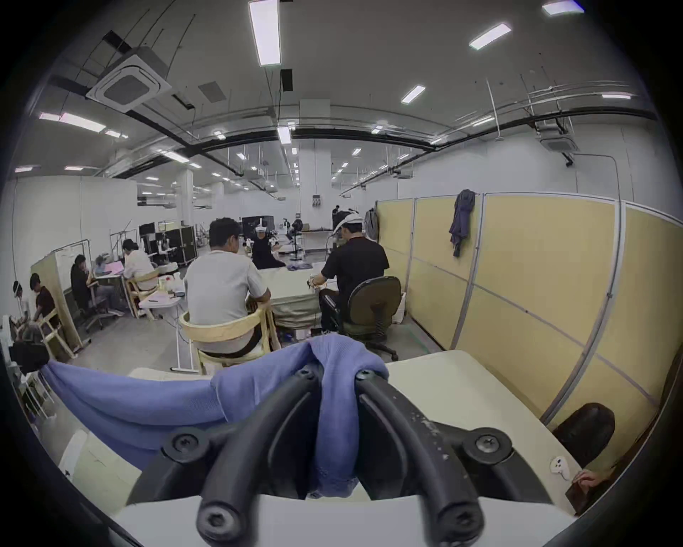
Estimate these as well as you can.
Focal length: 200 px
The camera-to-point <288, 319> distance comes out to 6 feet.
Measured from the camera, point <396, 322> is 8 feet away.
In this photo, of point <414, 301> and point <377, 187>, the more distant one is point <377, 187>.
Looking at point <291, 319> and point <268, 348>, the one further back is point <291, 319>.
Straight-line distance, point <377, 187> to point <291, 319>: 19 feet.
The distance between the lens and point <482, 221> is 4 feet.
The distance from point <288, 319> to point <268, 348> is 2 feet.
